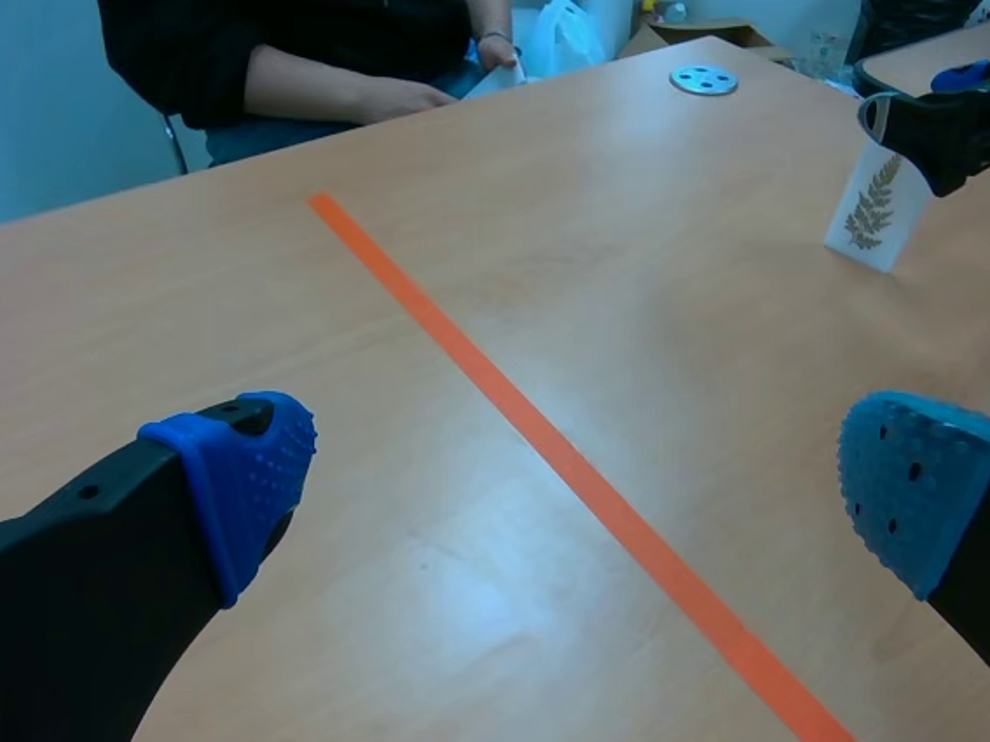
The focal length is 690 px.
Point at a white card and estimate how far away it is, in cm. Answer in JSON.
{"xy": [873, 203], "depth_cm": 51.8}
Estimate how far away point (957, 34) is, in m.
0.917
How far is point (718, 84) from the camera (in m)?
0.769
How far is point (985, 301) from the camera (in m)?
0.521
